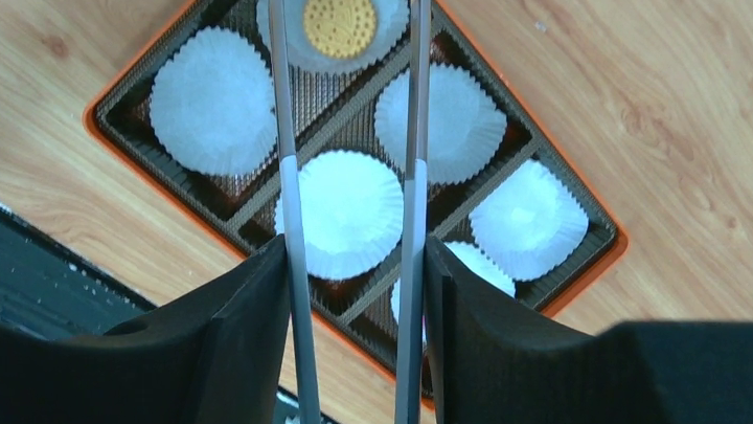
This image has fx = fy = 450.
In the left-right direction, how far is the tweezers located at (x=408, y=363) from the fingers?
right: 1.5 cm
Gripper needs to go left or right to reach the golden cookie?
left
Tell me the distance between the camera and the tweezers located at (x=408, y=363).
12.2 cm
